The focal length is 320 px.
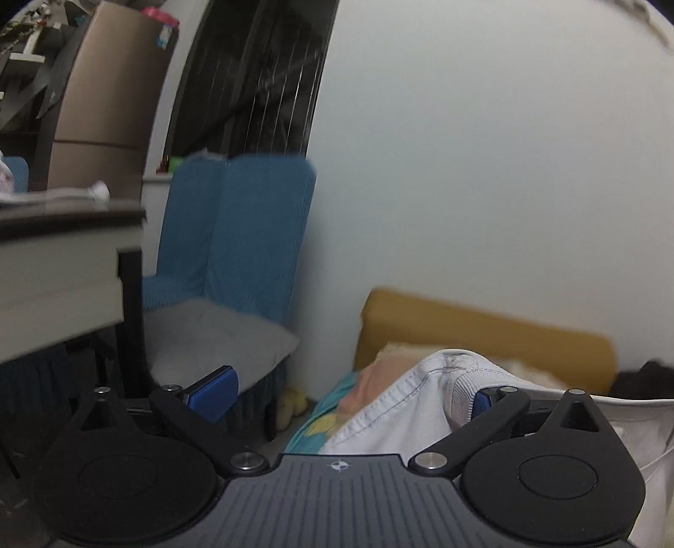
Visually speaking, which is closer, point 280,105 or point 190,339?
point 190,339

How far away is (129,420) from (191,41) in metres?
1.898

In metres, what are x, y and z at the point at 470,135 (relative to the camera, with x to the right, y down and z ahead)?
(0.378, -0.453, 0.764)

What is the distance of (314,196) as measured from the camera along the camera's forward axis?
0.983 m

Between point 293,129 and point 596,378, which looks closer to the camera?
point 596,378

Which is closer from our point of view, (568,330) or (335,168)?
(568,330)

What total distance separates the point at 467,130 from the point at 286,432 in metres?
1.131

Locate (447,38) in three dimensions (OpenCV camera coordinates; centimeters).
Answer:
(34.5, -80.9, 71.0)

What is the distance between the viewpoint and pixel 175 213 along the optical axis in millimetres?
1065

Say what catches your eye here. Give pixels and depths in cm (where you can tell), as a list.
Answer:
- white garment [405,405]
- blue chair [244,236]: 86.2 cm
- table [63,253]

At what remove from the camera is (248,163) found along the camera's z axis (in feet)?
2.810

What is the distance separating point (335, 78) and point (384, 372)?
36.56 inches

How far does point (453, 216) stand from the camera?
831mm

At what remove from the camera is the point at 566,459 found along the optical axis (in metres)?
0.049

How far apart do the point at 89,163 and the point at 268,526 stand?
1.570m

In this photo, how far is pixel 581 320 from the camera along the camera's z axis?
72.4 cm

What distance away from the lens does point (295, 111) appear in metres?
0.998

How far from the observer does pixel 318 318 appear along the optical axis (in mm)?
1044
